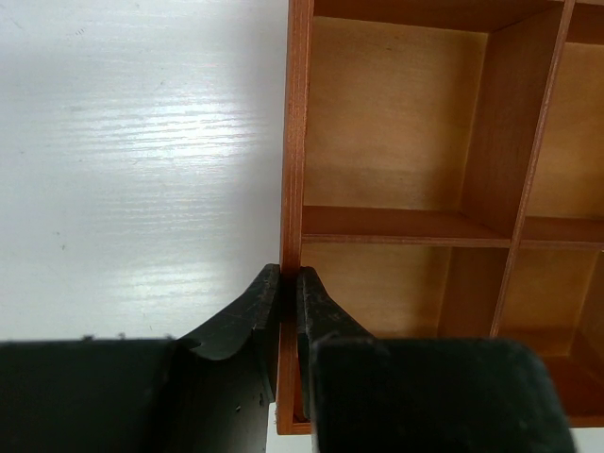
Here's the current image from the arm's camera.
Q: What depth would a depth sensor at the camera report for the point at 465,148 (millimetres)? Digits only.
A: 172
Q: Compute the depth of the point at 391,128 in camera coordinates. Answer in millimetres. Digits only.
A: 167
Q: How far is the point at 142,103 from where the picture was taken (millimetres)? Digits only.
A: 158
